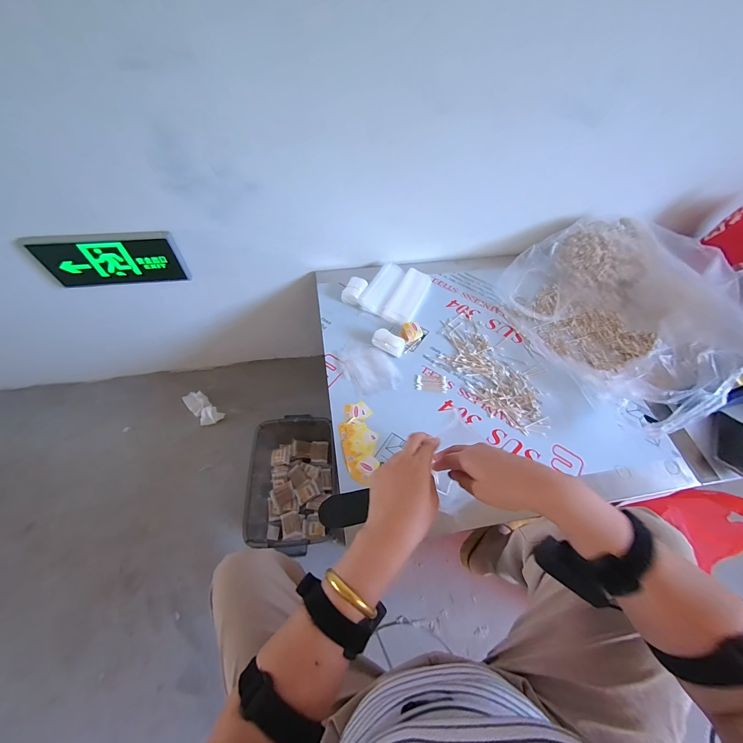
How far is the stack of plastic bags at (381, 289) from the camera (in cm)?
93.0
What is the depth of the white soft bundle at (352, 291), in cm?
91.7
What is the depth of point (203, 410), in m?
1.194
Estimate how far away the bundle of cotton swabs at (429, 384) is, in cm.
79.0
